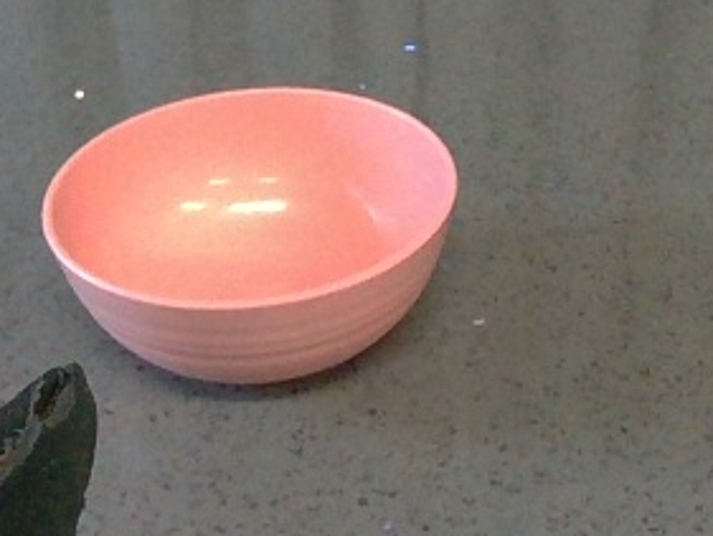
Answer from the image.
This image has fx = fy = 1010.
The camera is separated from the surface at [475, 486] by 29.4cm.
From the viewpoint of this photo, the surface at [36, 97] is 50.5cm away.
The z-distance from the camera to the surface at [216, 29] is 56.5cm.
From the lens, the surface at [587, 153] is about 44.2cm away.
